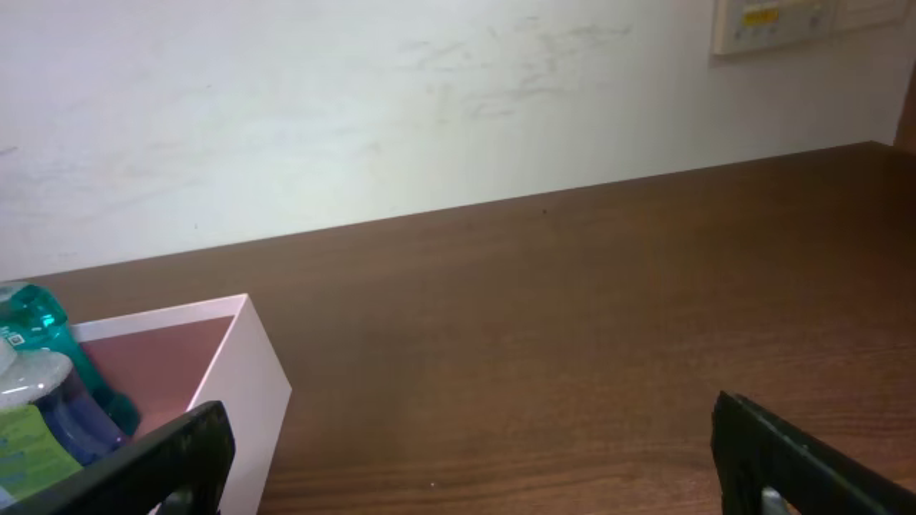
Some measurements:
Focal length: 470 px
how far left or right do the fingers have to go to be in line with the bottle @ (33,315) 26.6 cm to the left.
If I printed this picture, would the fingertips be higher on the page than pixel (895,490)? Yes.
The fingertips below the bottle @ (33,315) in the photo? Yes.
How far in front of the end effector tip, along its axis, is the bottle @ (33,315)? 17.4 cm.
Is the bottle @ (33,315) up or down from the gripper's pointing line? Down.
